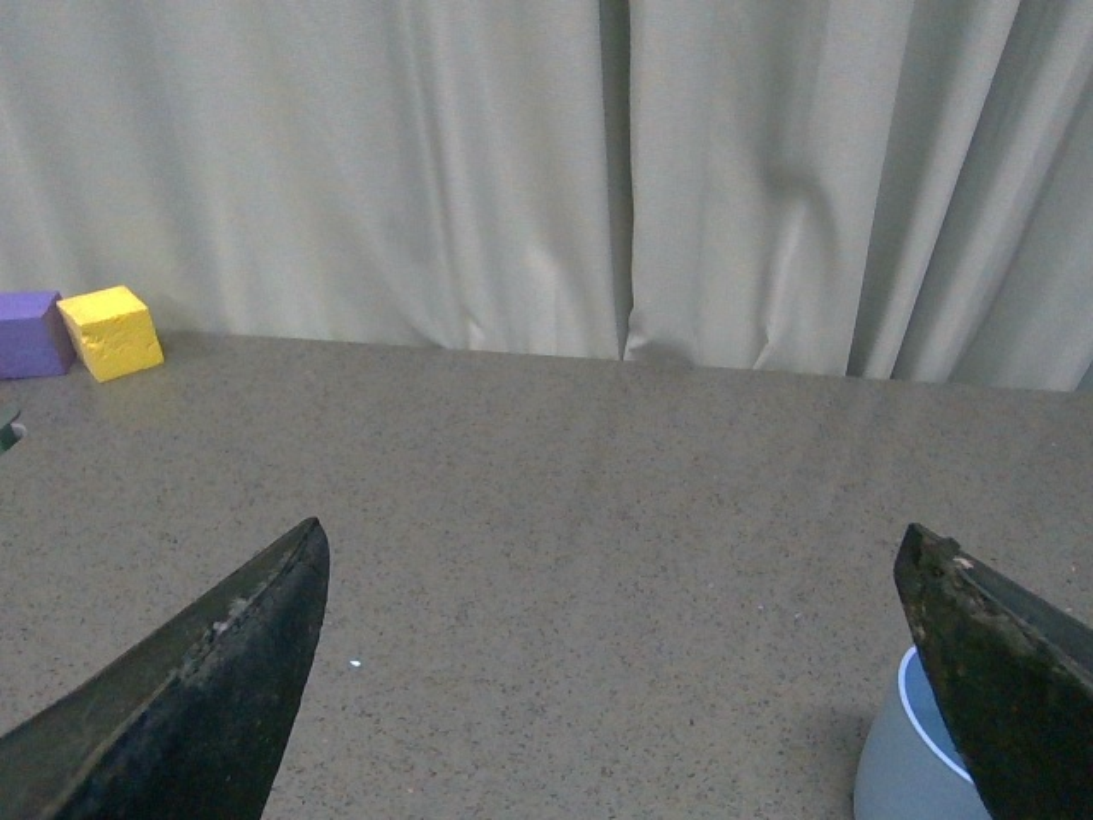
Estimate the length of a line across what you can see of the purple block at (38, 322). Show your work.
Real size ≈ 7.8 cm
Edge pixels: (38, 292), (38, 376)
Size in pixels = 376 - 292 = 84 px
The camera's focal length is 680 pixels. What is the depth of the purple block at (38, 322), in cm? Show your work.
Depth = focal length · real size / size in pixels = 680 · 7.8 / 84 = 63.1 cm
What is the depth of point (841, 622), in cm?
42.7
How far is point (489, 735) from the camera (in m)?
0.353
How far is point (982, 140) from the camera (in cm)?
58.7
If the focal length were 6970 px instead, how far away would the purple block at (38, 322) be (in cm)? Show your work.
Depth = focal length · real size / size in pixels = 6970 · 7.8 / 84 = 647.2 cm
